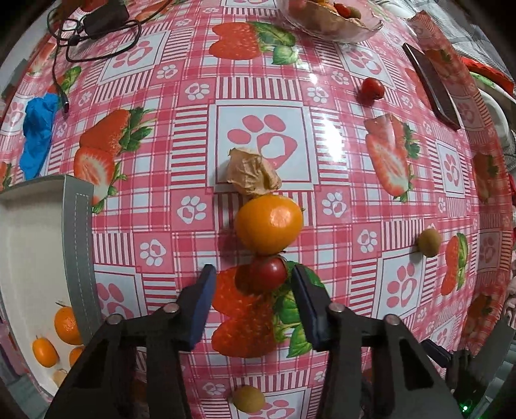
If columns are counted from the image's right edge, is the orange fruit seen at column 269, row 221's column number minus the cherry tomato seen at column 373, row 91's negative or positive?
positive
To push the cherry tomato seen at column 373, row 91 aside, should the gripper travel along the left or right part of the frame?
right
